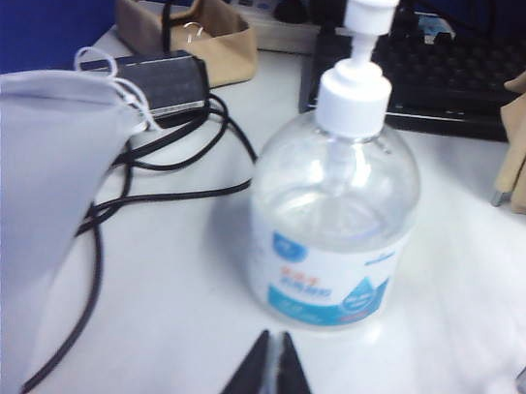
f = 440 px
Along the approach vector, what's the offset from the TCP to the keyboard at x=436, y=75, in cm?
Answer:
34.9 centimetres from the fingertips.
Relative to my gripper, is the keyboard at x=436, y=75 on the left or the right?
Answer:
Should be right.
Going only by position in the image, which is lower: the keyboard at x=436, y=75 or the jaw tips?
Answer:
The jaw tips are lower in the image.
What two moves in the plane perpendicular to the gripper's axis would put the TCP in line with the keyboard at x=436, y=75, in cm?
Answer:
Go 12.0 centimetres right and 5.2 centimetres down.
